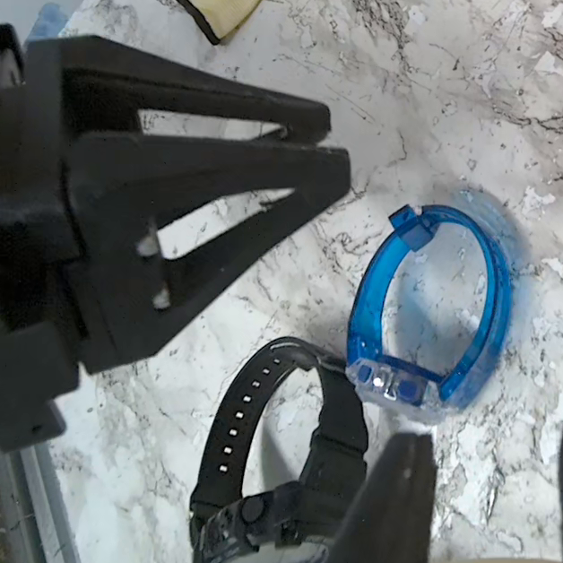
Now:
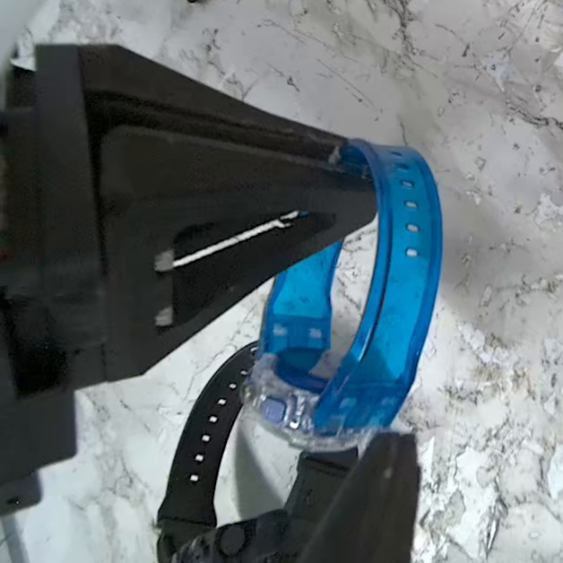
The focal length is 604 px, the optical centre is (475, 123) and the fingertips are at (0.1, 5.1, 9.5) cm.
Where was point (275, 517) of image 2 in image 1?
[290, 488]
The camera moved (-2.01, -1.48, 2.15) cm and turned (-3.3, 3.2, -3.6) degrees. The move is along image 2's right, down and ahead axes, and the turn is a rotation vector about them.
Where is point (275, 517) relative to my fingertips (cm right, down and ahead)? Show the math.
Same point in image 1: (290, 488)
Lens distortion: small
With the camera's turn undone = (290, 488) rotated by (3.3, -3.2, 3.6) degrees = (238, 436)
Disparity in y = 436 - 517 = -81 px
Pixels from centre = 436 - 123 = 313 px
Depth = (focal length * move down - pixels from centre * move ahead) / disparity = (604 * (-1.48) - 313 * 2.15) / (-81) = (-893.92 - 672.95) / (-81) = -1566.87 / (-81) = 19.3 cm
Right of the camera: about -6.5 cm
Down from the camera: about 11.7 cm
From the fingertips = (right, down, depth) - fingertips = (-6.5, 11.7, 19.3) - (0.1, 5.1, 9.5) = (-6.6, 6.6, 9.8) cm
Between the fingers? no
